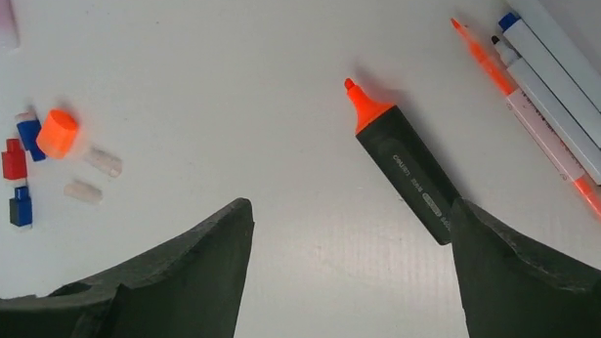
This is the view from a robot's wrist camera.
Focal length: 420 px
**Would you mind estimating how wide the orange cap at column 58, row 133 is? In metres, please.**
0.026 m

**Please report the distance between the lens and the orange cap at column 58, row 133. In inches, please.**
12.7 in

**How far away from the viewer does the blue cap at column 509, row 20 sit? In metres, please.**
0.187 m

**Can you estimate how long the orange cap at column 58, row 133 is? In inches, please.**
1.5 in

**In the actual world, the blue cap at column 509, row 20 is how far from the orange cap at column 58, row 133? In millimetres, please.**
330 mm

